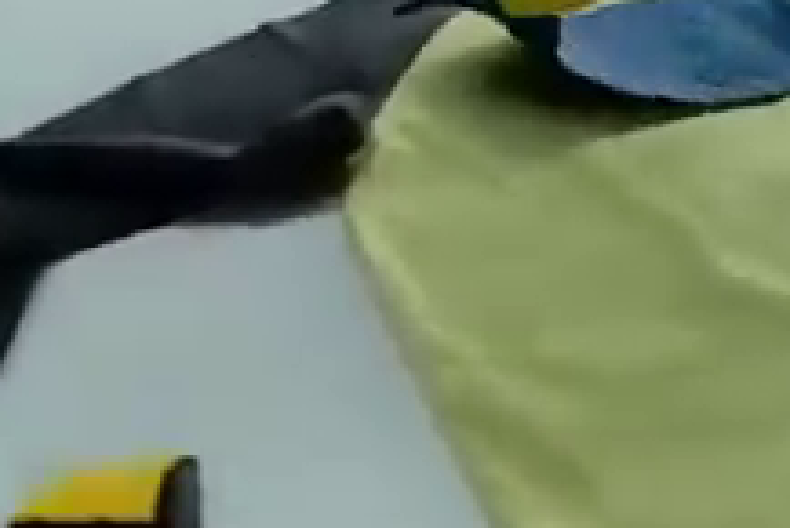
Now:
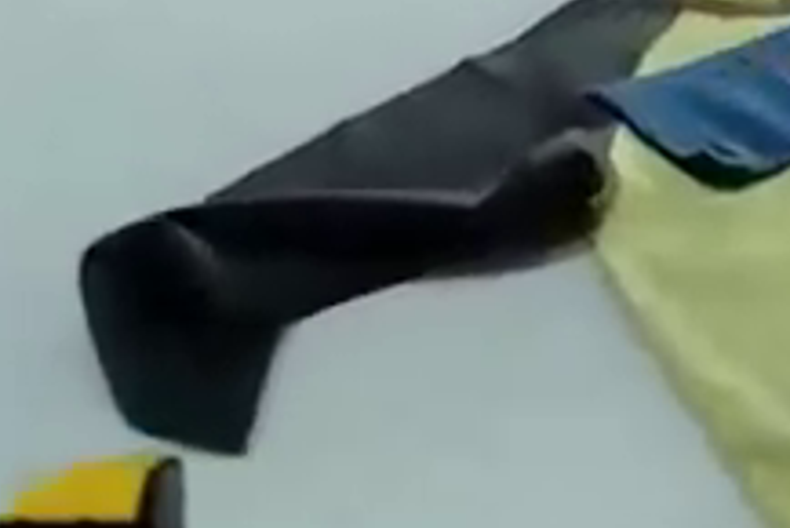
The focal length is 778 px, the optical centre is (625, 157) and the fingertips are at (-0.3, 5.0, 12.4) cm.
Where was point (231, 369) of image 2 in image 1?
out of view
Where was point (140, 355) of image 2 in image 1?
out of view
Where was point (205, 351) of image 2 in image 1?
out of view
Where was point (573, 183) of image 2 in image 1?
[329, 142]
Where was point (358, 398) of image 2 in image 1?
[106, 335]
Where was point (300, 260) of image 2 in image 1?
[71, 201]
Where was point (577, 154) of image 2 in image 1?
[336, 113]
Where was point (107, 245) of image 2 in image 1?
out of view
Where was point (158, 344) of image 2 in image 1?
out of view
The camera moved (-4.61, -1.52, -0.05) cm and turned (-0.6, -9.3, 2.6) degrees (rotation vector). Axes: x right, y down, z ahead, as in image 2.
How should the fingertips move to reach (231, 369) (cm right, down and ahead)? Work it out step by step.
Same point in image 1: out of view, so can't triangulate
Depth by eye ~ 23.2 cm
Right of the camera ~ -13.3 cm
Down from the camera ~ 7.2 cm
Offset = (right, down, depth) - fingertips = (-13.3, 7.2, 23.2) - (-0.3, 5.0, 12.4) = (-13.0, 2.2, 10.8) cm
Between the fingers? no
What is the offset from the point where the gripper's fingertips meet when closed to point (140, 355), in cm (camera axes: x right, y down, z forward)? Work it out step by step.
Same point in image 1: out of view, so can't triangulate
Depth by eye ~ 22.1 cm
Right of the camera ~ -16.5 cm
Down from the camera ~ 6.7 cm
Offset = (right, down, depth) - fingertips = (-16.5, 6.7, 22.1) - (-0.3, 5.0, 12.4) = (-16.2, 1.7, 9.7) cm
Between the fingers? no
